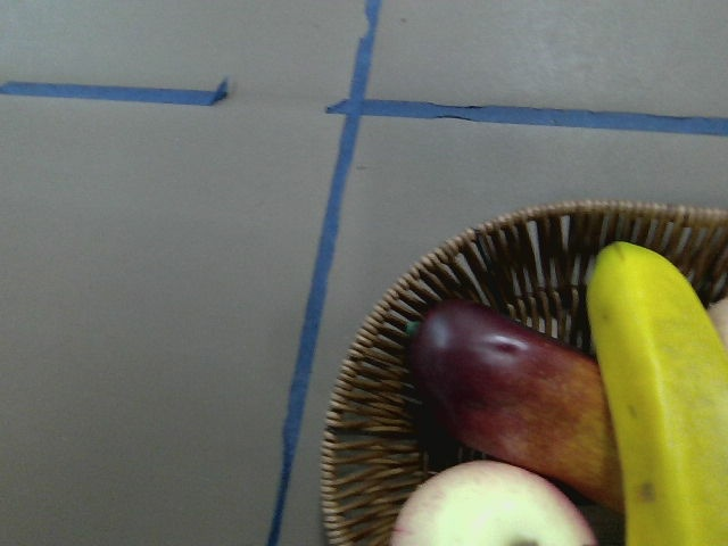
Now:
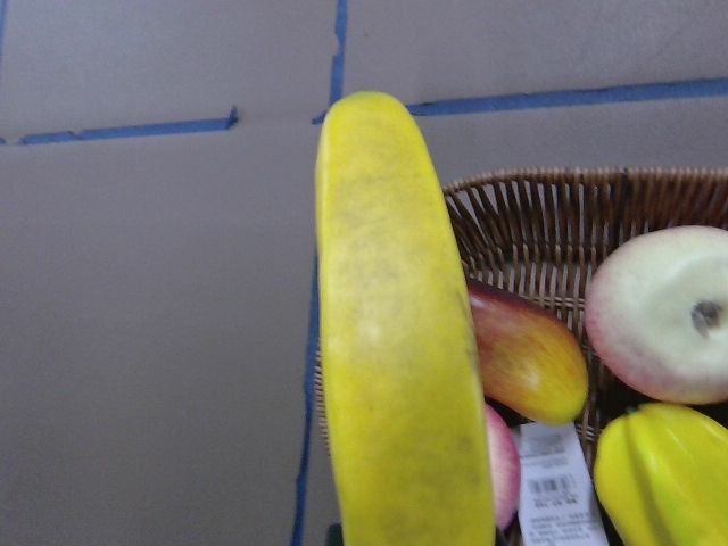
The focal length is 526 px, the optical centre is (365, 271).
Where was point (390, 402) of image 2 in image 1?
out of view
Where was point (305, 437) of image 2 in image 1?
[280, 501]
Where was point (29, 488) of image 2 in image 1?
out of view
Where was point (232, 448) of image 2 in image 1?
[175, 510]
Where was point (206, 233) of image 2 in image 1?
[170, 227]
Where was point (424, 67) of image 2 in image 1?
[471, 66]
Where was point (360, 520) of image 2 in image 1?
out of view
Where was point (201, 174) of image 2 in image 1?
[172, 154]
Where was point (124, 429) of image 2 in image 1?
[20, 473]
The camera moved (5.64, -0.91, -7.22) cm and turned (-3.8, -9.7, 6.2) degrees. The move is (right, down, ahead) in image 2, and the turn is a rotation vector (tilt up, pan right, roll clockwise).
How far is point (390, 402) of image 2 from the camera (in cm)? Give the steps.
Match in image 1: out of view, so can't triangulate
Depth ≈ 10.7 cm
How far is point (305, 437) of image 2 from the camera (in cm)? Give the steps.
Match in image 1: (280, 501)
Lens distortion: small
Corrected for the turn = (280, 501) rotated by (3.8, 9.7, -6.2) degrees = (393, 462)
Parallax in x = 393 - 305 = 88 px
Pixels from centre = 393 - 365 = 28 px
Depth = (focal length × move right - pixels from centre × move ahead) / parallax = (526 × 5.64 - 28 × (-7.22)) / 88 = (2966.64 - (-202.16)) / 88 = 3168.8 / 88 = 36.0 cm
